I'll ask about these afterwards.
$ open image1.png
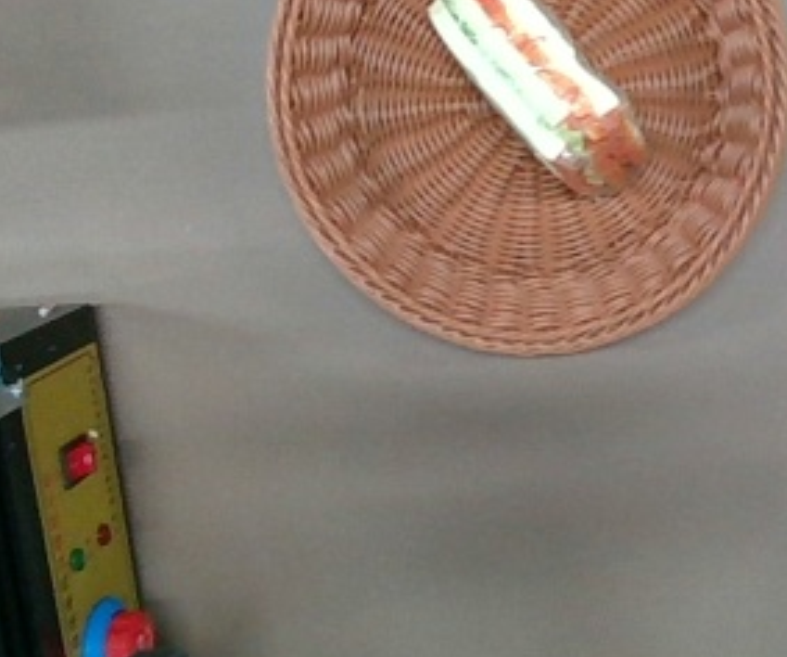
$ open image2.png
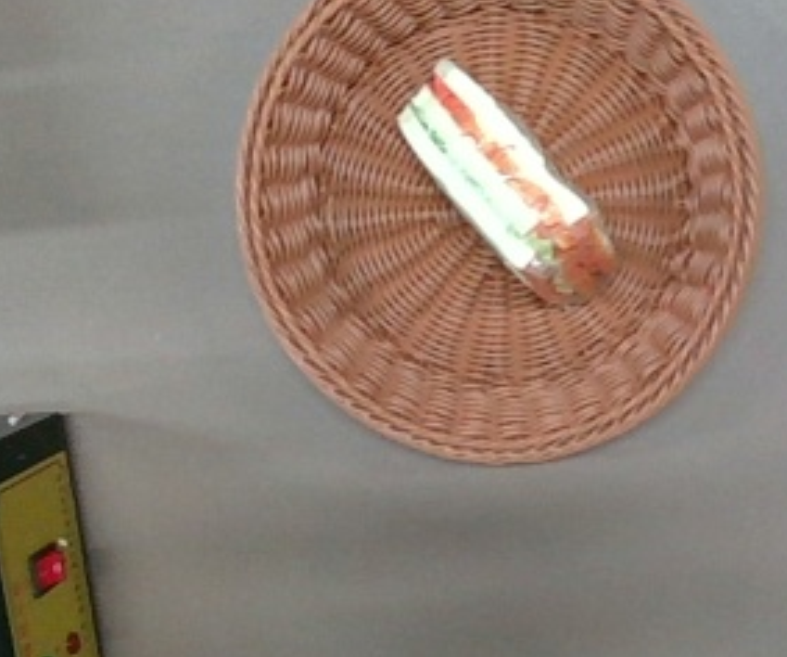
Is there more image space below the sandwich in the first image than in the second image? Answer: yes
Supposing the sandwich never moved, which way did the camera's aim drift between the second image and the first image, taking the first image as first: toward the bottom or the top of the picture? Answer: the top
